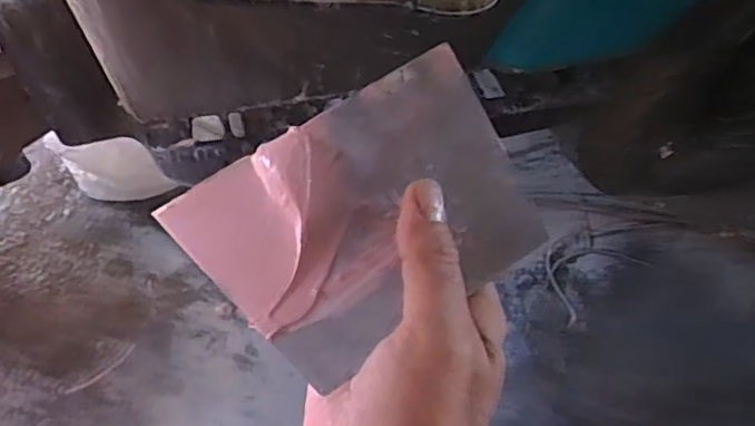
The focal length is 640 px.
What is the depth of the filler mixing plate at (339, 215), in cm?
26.1
